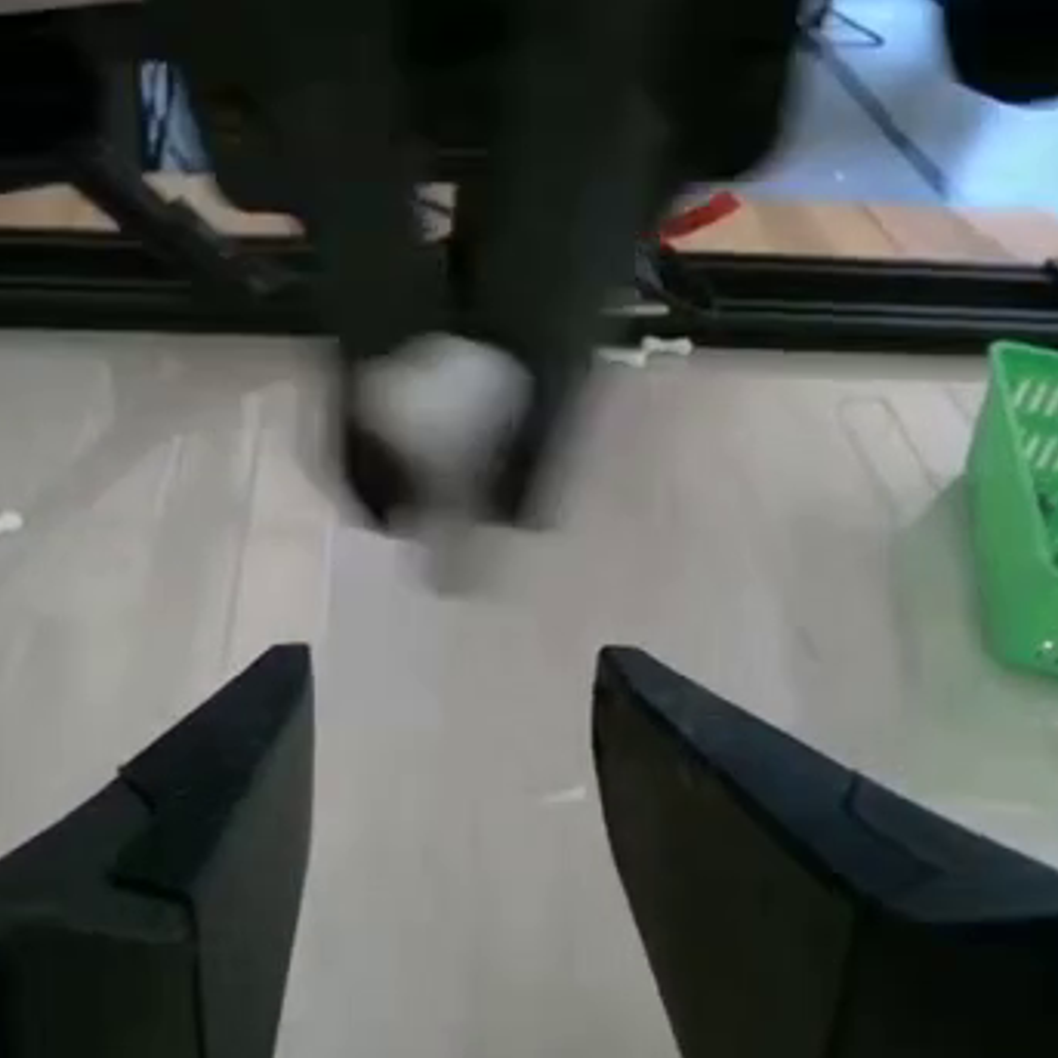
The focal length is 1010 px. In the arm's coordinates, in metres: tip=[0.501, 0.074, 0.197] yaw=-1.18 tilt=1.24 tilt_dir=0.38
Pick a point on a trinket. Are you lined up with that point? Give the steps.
Trinket: pixel (436, 402)
Spot straight below the gripper: (479, 700)
Error right in the image ≈ -0.008 m
Error up in the image ≈ -0.011 m, ignoring height (the point only appears above the landing spot because of the viewpoint)
Image right, in the arm's axes = (cos(yaw), sin(yaw)) = (cos(-1.18), sin(-1.18)) = (0.381, -0.925)
Image up, in the arm's axes = (-sin(yaw), cos(yaw)) = (0.925, 0.381)
Move = error right × image right + error up × image up = -0.008 × (0.381, -0.925) + (-0.011) × (0.925, 0.381) = (-0.013, 0.003) m
Target = tip + move = (0.501, 0.074) + (-0.013, 0.003) = (0.488, 0.077) m
Length of the move = √((-0.013)² + 0.003²) = 0.013 m
Lined up (within 0.02 m)? 0.013 < 0.02, so yes
